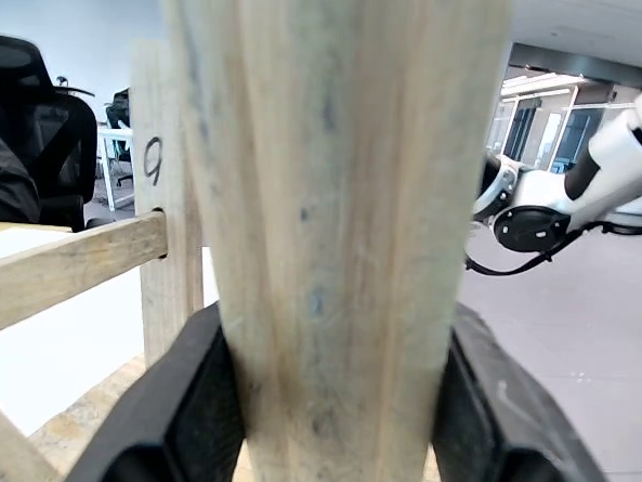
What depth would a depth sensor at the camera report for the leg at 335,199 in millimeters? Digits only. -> 56
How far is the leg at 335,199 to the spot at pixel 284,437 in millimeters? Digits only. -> 55
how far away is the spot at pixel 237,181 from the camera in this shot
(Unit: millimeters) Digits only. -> 59
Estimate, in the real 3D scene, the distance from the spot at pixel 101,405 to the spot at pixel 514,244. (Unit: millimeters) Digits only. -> 424
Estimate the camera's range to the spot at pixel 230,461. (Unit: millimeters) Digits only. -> 67
